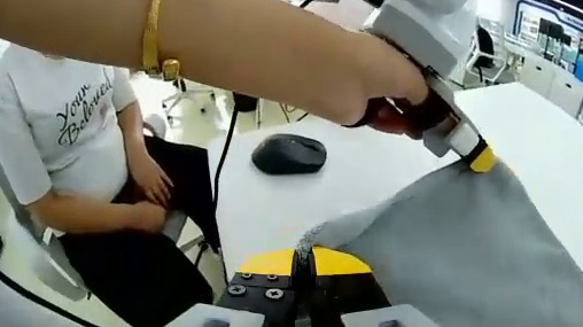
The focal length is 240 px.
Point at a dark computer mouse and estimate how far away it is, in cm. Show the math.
Location: (281, 154)
Opposite edges: (253, 154), (326, 154)
Span in the image = 326 − 253 = 73 px
True span ≈ 9.9 cm
Depth = focal length × true span / span in the image = 240 × 9.9 / 73 = 32.5 cm
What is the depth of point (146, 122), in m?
0.638
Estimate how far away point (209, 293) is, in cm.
51.2
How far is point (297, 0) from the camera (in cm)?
65.4
